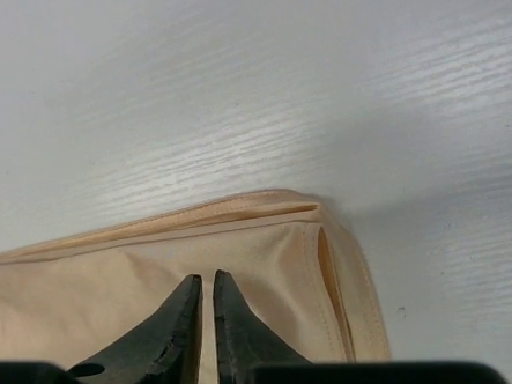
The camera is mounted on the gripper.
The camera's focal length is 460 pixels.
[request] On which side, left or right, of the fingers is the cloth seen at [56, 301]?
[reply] Pretty sure it's left.
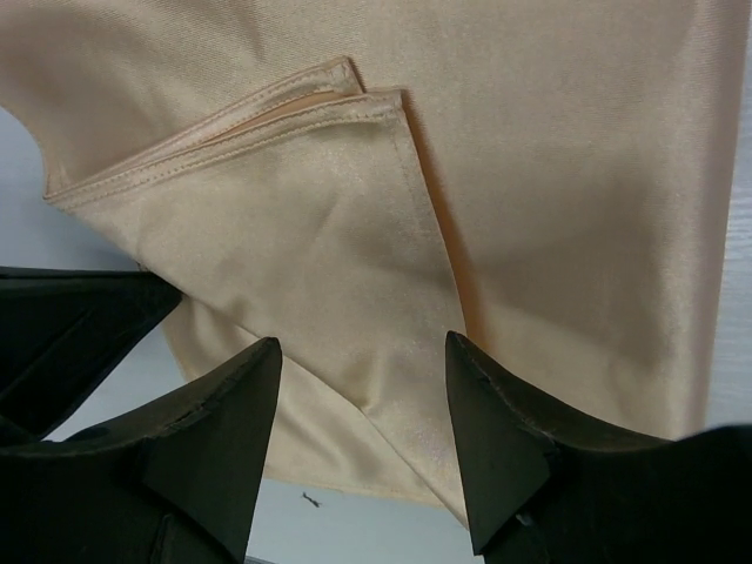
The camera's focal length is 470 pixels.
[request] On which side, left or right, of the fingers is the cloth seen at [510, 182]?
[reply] Pretty sure it's right.
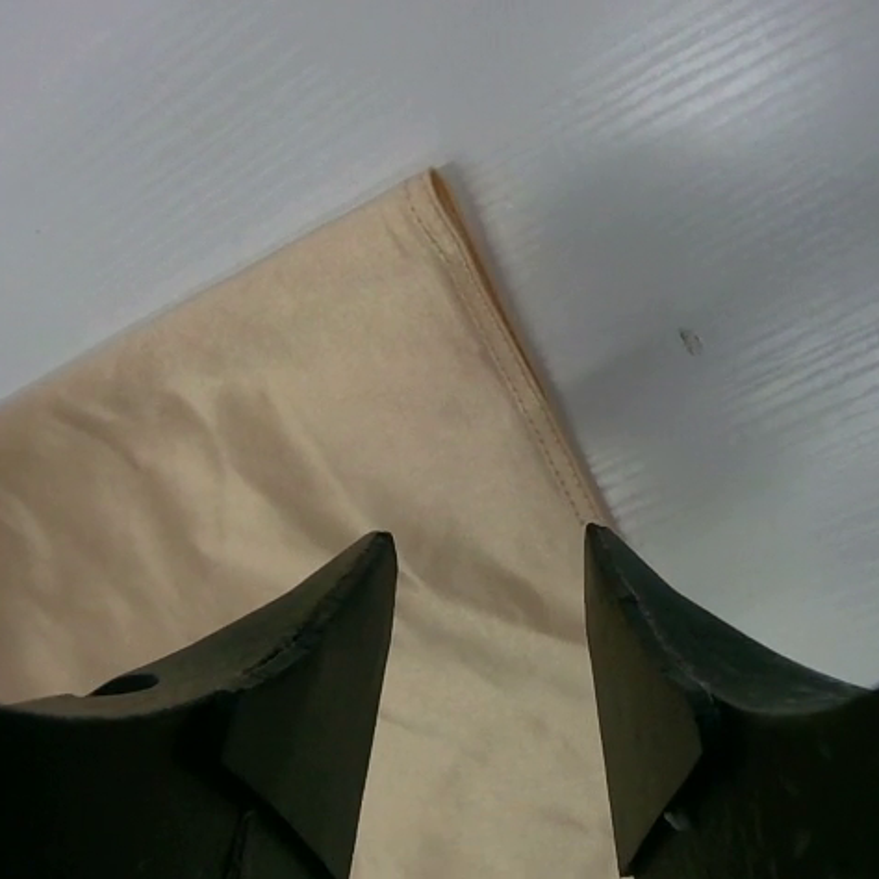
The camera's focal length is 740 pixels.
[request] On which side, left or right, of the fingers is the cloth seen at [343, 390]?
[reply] Pretty sure it's left.
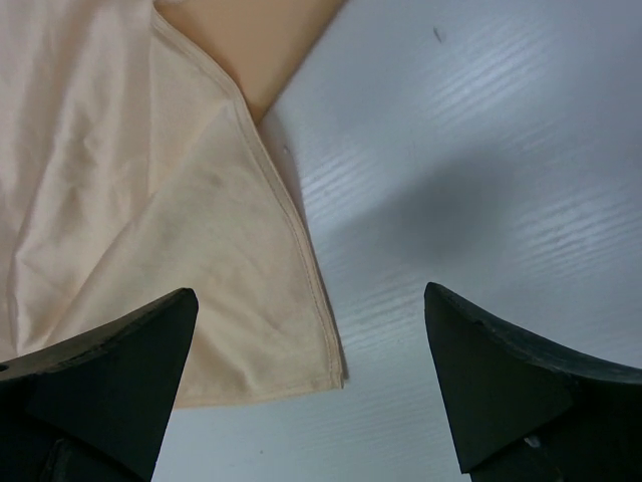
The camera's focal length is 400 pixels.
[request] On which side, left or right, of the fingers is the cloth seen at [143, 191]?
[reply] Pretty sure it's left.
